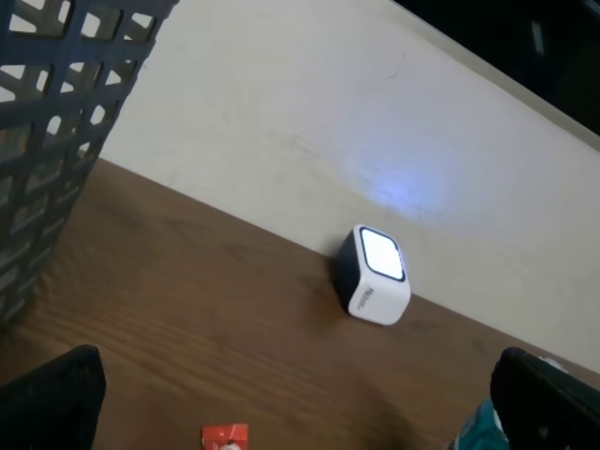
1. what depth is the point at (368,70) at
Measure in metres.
0.563 m.
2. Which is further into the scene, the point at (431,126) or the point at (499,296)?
The point at (499,296).
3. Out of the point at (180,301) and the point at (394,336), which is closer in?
The point at (180,301).
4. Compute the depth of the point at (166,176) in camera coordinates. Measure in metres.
0.600 m.
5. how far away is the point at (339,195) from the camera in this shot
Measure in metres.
0.638 m.
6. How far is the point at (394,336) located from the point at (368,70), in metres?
0.370 m.
